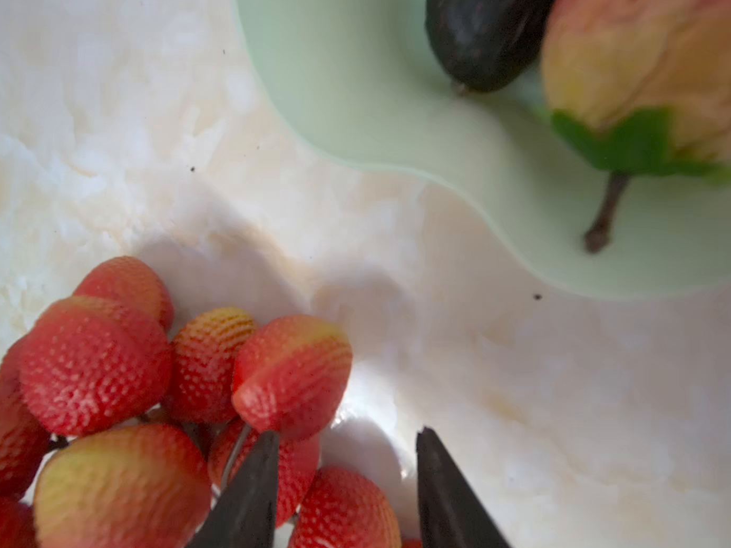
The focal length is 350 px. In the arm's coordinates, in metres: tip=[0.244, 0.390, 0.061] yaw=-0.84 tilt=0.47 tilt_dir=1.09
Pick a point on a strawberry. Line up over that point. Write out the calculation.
Strawberry: at (292, 362)
Spot straight below the gripper: (361, 377)
Offset right in the picture ≈ -0.014 m
Offset up in the picture ≈ 0.018 m
Picture right, in the arm's axes = (cos(yaw), sin(yaw)) = (cos(-0.84), sin(-0.84)) = (0.667, -0.745)
Picture up, in the arm's axes = (-sin(yaw), cos(yaw)) = (0.745, 0.667)
Move = offset right × picture right + offset up × picture up = -0.014 × (0.667, -0.745) + 0.018 × (0.745, 0.667) = (0.004, 0.022) m
Goal = tip + move = (0.244, 0.390) + (0.004, 0.022) = (0.248, 0.412) m
Length of the move = √(0.004² + 0.022²) = 0.022 m
Already lined up (within 0.02 m)? 0.022 ≥ 0.02, so no
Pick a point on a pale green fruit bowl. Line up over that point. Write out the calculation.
Pale green fruit bowl: at (718, 230)
Spot straight below the gripper: (361, 377)
Offset right in the picture ≈ 0.079 m
Offset up in the picture ≈ 0.054 m
Picture right, in the arm's axes = (cos(yaw), sin(yaw)) = (cos(-0.84), sin(-0.84)) = (0.667, -0.745)
Picture up, in the arm's axes = (-sin(yaw), cos(yaw)) = (0.745, 0.667)
Move = offset right × picture right + offset up × picture up = 0.079 × (0.667, -0.745) + 0.054 × (0.745, 0.667) = (0.093, -0.023) m
Goal = tip + move = (0.244, 0.390) + (0.093, -0.023) = (0.337, 0.367) m
Length of the move = √(0.093² + (-0.023)²) = 0.096 m
Already lined up (within 0.02 m)? 0.096 ≥ 0.02, so no
